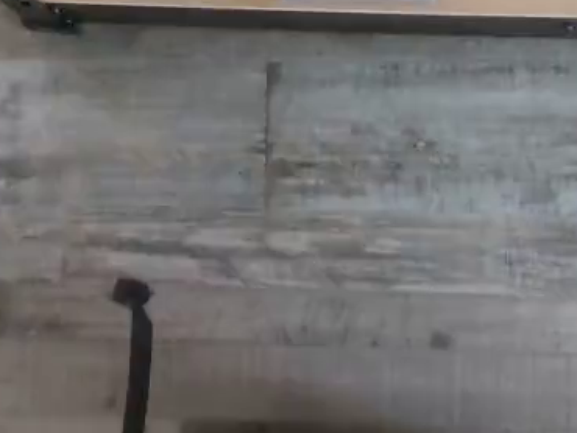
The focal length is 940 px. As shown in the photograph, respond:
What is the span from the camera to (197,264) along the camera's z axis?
32.73 inches

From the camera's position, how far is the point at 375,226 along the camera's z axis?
82.2 cm

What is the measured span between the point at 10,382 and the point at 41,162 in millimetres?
196

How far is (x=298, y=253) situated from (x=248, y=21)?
8.13 inches

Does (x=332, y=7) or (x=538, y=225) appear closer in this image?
(x=332, y=7)

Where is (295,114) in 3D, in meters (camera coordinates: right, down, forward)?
(0.006, -0.091, 0.831)

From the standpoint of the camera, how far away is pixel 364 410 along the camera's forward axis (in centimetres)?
81.8

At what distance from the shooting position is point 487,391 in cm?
81.1

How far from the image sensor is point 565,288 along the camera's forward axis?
2.655 ft

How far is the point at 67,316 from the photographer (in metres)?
0.84

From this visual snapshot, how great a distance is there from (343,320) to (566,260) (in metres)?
0.20

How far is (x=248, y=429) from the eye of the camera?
824 mm

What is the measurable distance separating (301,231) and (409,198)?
0.324ft

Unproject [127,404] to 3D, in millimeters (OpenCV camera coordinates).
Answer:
(-141, 164, 832)

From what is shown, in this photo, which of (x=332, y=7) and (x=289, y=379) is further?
(x=289, y=379)

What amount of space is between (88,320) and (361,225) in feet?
0.84

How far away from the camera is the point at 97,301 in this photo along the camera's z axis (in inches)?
32.94

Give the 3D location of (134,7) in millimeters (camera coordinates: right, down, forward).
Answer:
(-128, -174, 775)

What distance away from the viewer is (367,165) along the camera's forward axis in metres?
0.82

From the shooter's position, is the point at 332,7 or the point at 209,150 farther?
the point at 209,150

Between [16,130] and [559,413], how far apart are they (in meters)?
0.54
